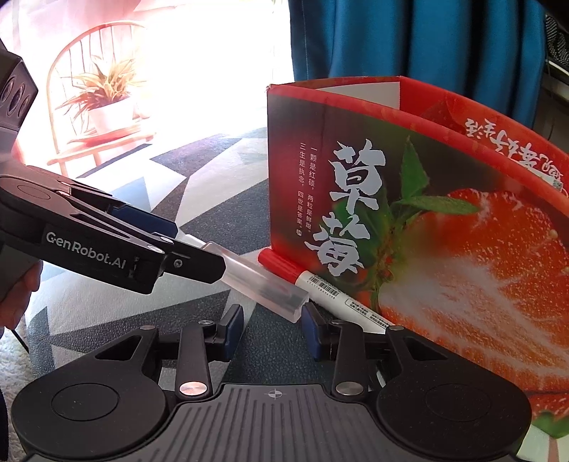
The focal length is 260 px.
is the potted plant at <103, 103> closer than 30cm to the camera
no

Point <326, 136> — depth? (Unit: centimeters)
11.4cm

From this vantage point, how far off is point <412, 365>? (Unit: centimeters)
6.2cm

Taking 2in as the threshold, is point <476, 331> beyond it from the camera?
yes

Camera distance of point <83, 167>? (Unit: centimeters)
62.7cm

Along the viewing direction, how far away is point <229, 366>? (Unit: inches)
5.7in

